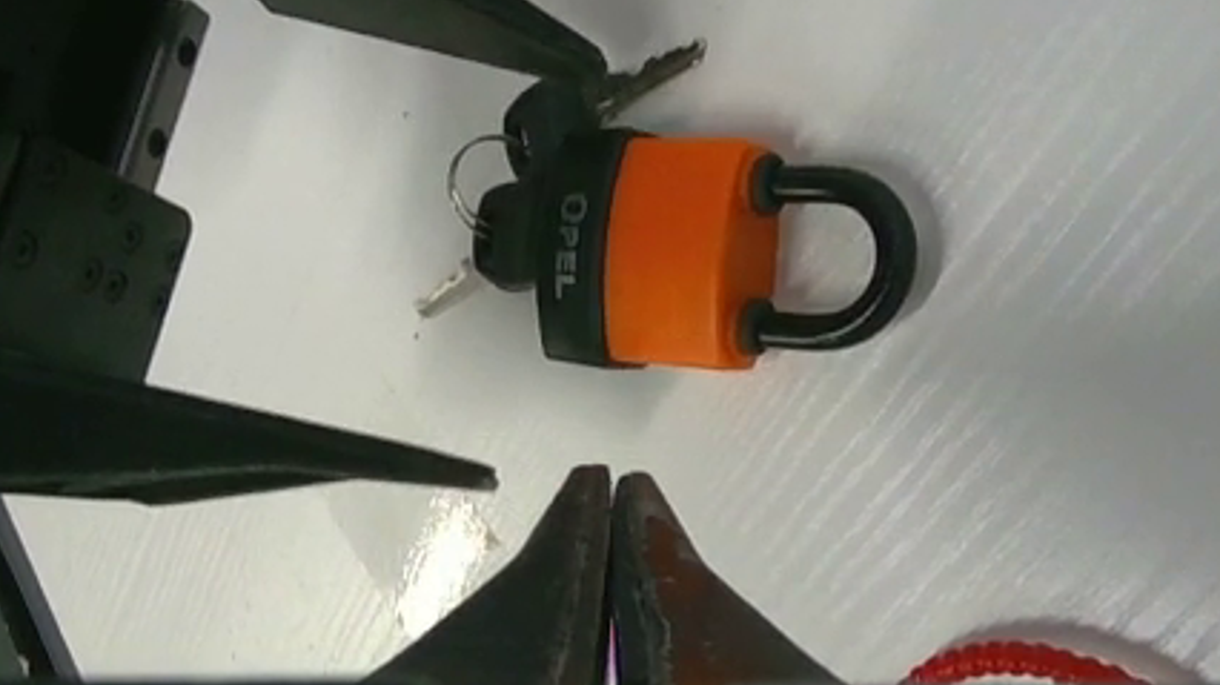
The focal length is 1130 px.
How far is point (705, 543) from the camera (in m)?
0.227
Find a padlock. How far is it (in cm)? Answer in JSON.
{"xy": [657, 230], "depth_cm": 20.2}
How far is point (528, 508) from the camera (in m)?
0.263
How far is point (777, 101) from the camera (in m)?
0.209
